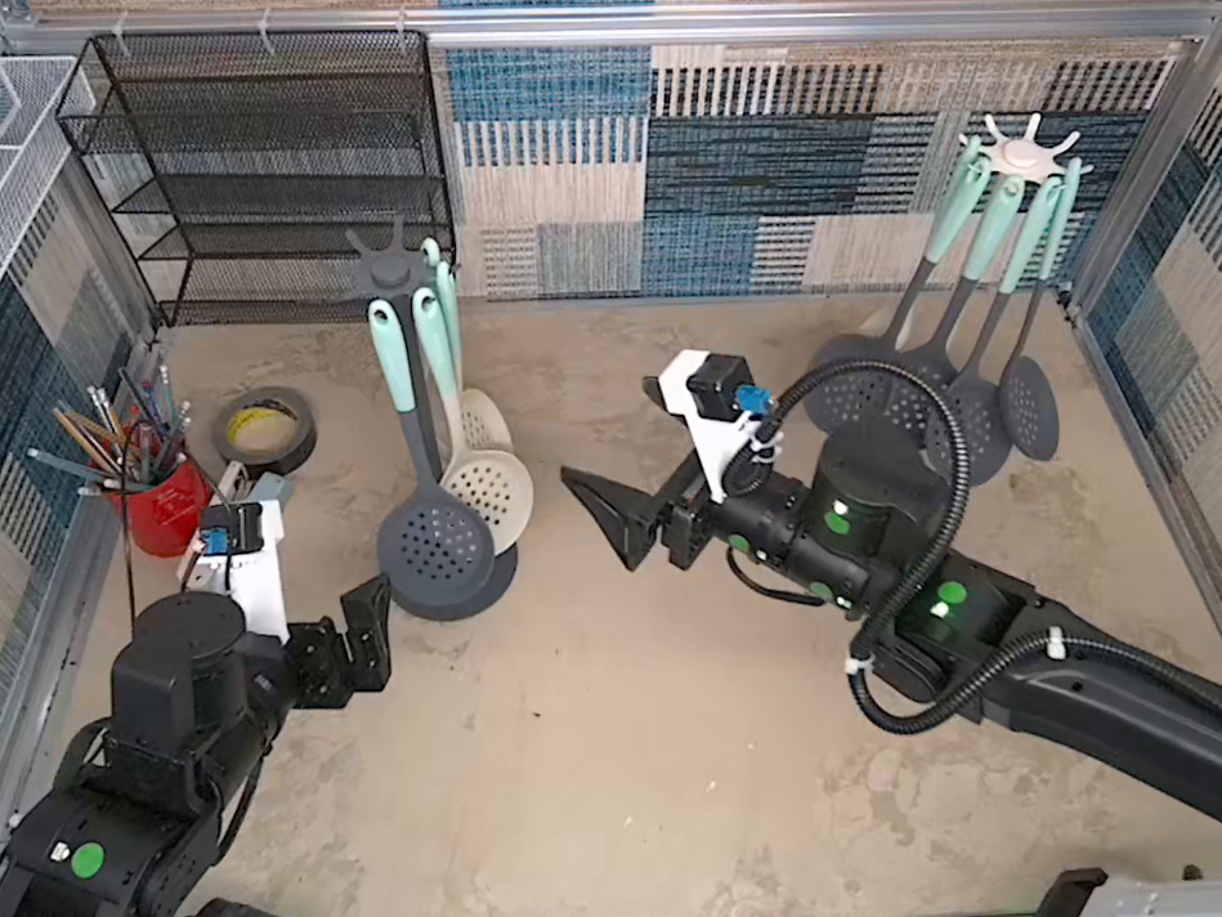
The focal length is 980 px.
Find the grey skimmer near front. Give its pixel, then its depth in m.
(1028, 403), 0.955 m
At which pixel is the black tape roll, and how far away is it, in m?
(264, 426), 1.100 m
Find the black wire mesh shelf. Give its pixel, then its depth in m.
(240, 166), 1.102 m
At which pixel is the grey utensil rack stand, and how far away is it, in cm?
(390, 271), 69.3 cm
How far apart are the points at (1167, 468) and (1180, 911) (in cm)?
64.4
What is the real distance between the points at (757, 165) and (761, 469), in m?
0.594
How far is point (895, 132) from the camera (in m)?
1.091
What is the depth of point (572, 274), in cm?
124.3
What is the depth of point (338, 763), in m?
0.876
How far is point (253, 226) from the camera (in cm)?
115.5
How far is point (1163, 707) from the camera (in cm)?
48.2
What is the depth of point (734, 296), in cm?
127.3
